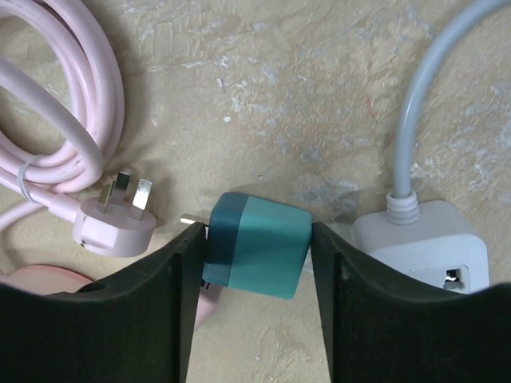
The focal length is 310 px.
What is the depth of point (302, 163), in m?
0.148
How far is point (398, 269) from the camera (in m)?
0.127
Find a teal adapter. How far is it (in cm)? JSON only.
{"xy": [258, 237], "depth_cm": 13.8}
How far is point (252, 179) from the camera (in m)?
0.155
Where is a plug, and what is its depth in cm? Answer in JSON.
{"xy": [425, 239], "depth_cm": 12.1}
